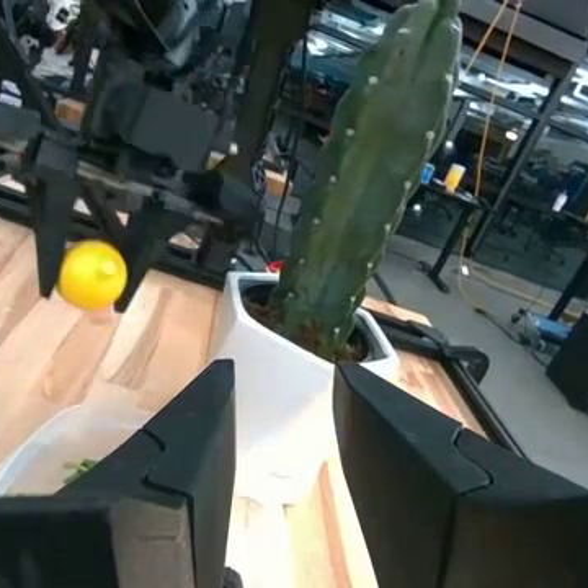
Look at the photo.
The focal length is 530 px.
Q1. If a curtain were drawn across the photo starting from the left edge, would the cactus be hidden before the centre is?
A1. No.

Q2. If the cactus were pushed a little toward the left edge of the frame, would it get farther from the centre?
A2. No.

